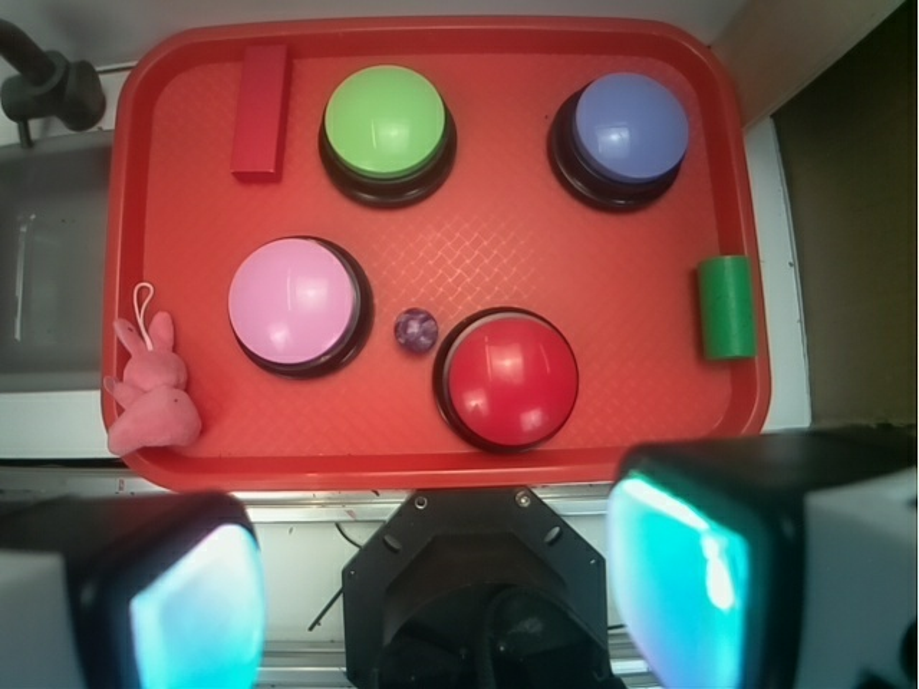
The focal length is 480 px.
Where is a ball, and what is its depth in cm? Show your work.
Position in the image: (415, 330)
Edge pixels: (417, 309), (417, 353)
Size in pixels = 353 − 309 = 44 px
True size ≈ 2.6 cm
Distance = focal length × true size ÷ size in pixels = 480 × 2.6 ÷ 44 = 28.4 cm
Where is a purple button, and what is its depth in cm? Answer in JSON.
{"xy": [629, 134], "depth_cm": 26.9}
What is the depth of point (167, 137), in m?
0.300
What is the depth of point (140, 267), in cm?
29.2
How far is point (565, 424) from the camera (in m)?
0.272
